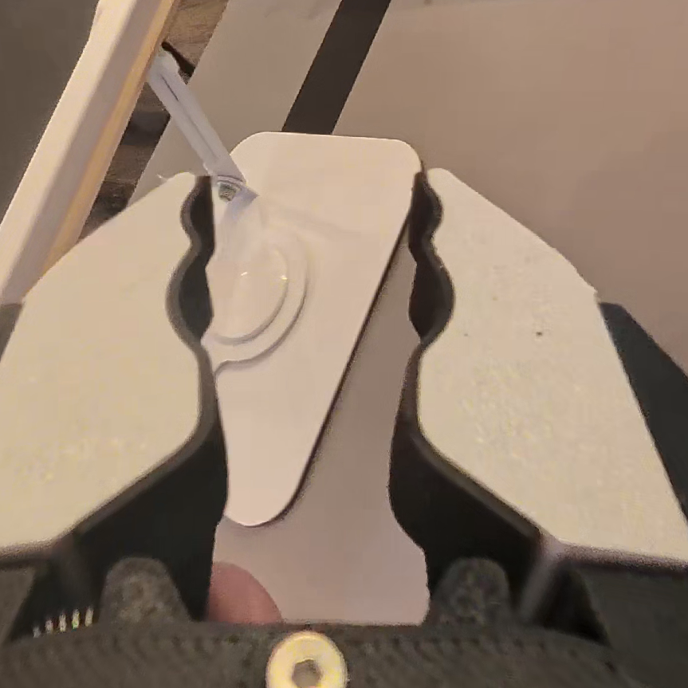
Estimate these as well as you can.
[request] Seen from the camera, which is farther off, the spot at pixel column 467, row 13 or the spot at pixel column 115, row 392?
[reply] the spot at pixel column 467, row 13
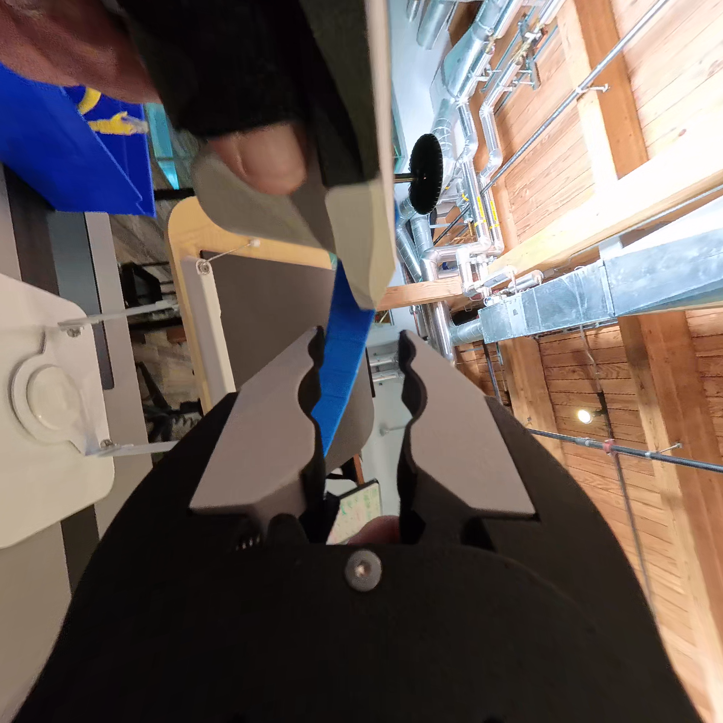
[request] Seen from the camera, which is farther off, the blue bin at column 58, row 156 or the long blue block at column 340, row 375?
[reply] the blue bin
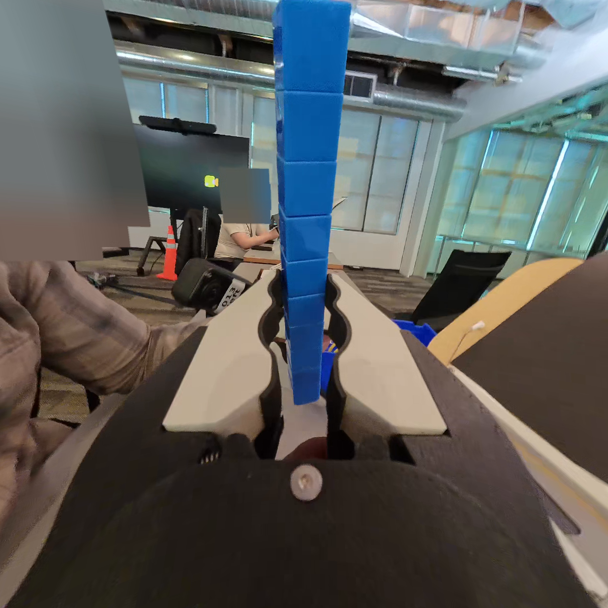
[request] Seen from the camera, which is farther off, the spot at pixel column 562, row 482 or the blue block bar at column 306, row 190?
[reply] the spot at pixel column 562, row 482
